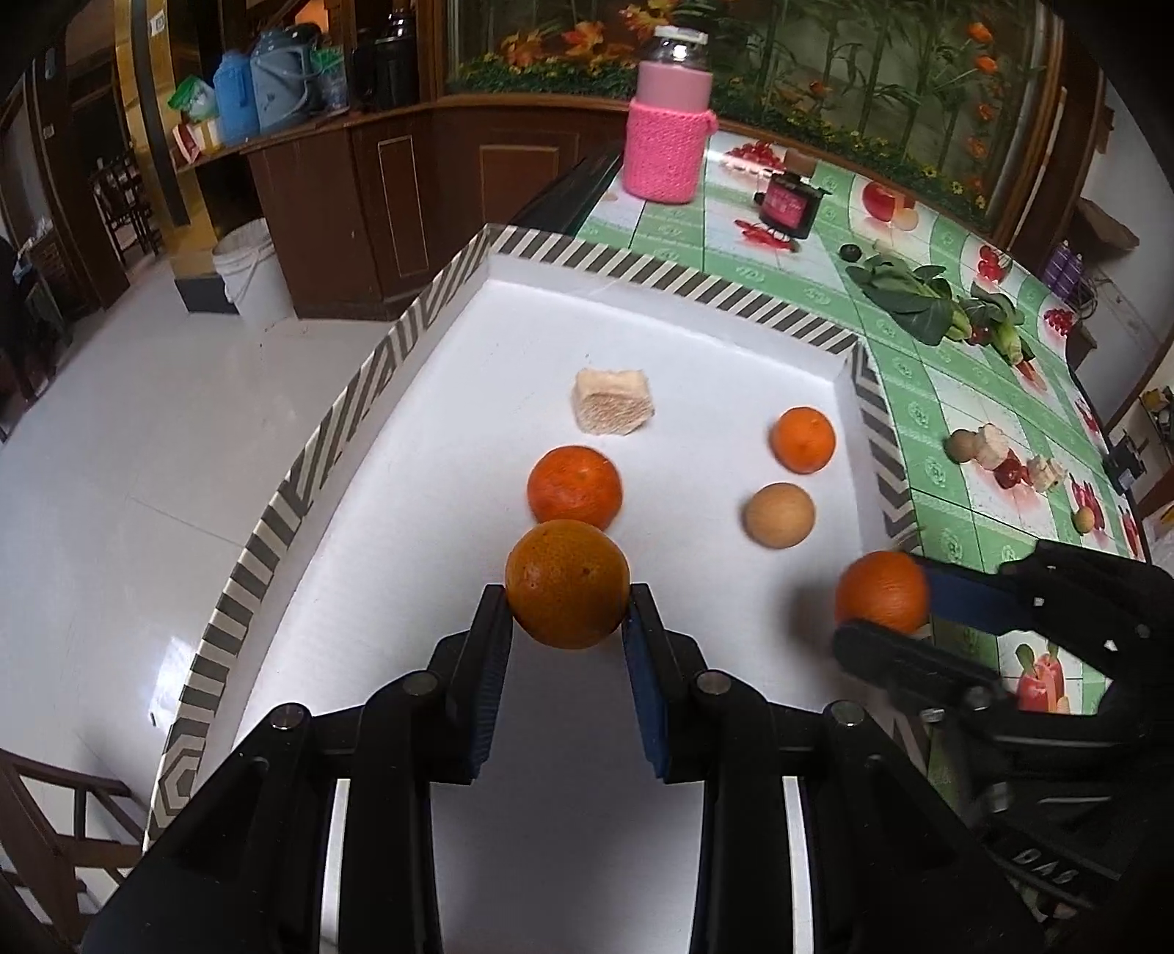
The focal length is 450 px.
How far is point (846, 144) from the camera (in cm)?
80.0
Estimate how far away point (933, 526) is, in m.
0.185
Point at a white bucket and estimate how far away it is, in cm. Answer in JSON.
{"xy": [246, 263], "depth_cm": 118.8}
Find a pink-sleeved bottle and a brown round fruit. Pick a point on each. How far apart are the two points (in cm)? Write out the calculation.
Pink-sleeved bottle: pixel (670, 120), depth ~ 29.7 cm
Brown round fruit: pixel (569, 581), depth ~ 10.3 cm
Offset in the image plane ~ 35.3 cm
Depth offset = 29.7 - 10.3 = 19.4 cm
Straight-line distance = sqrt(offset in the image plane**2 + depth offset**2) = sqrt(35.3**2 + 19.4**2) = 40.3 cm
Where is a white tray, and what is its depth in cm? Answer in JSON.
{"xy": [569, 849], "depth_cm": 10.4}
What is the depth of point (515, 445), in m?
0.183
